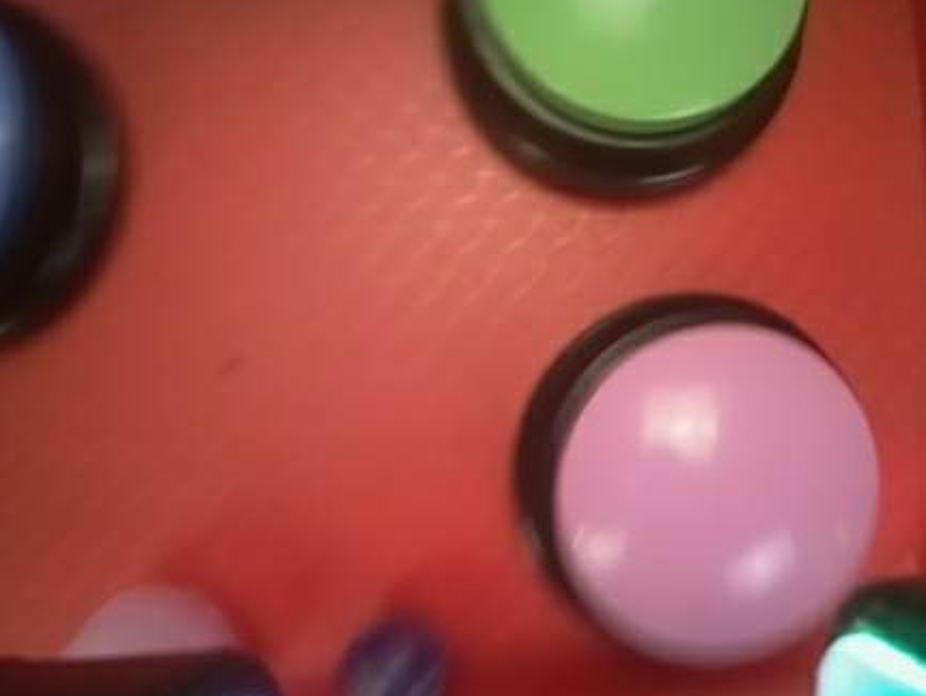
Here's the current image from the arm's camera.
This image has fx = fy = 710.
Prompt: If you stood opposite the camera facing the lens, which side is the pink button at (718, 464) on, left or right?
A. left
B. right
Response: A

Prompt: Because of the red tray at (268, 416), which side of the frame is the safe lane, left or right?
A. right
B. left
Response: A

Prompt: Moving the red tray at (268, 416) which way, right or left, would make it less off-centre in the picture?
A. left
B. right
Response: B

